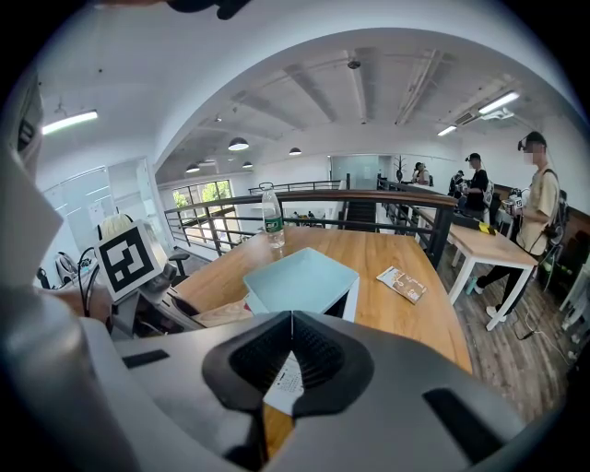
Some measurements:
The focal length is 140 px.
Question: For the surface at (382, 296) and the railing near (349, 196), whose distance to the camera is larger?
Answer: the railing near (349, 196)

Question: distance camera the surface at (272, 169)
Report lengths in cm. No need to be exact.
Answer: 611 centimetres

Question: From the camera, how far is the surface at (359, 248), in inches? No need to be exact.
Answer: 25 inches

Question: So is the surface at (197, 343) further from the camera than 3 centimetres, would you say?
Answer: yes

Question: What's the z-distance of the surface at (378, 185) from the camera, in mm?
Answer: 4843 millimetres

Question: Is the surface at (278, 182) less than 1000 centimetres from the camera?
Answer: yes

